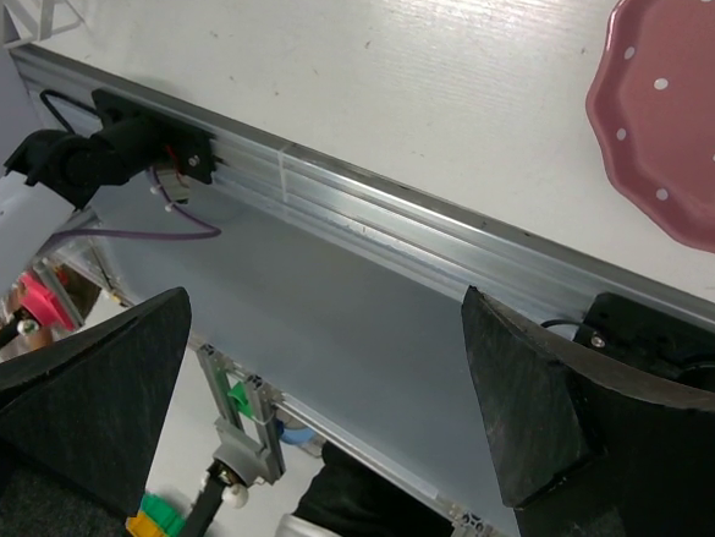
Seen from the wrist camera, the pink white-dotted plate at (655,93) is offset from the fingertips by 17.4 cm right.
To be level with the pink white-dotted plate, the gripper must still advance 14.5 cm.
